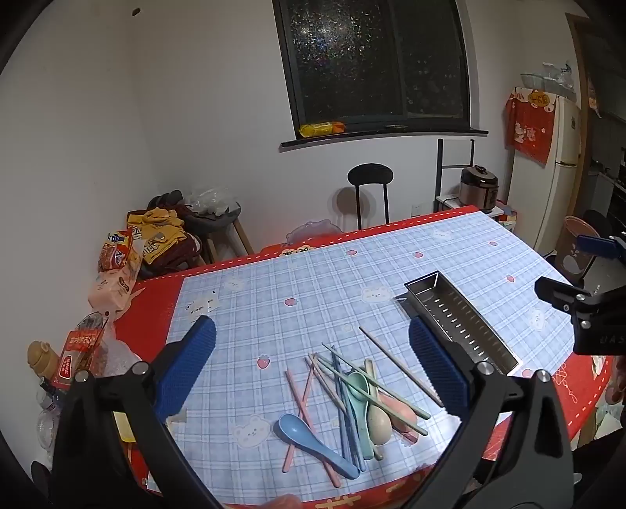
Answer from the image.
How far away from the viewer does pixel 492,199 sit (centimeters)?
121.4 cm
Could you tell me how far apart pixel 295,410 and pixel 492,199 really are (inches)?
62.9 in
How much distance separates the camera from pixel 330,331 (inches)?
17.8 in
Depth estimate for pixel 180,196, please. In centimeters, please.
110.7 cm
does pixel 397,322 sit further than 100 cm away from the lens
No
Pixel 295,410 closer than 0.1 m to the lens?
No
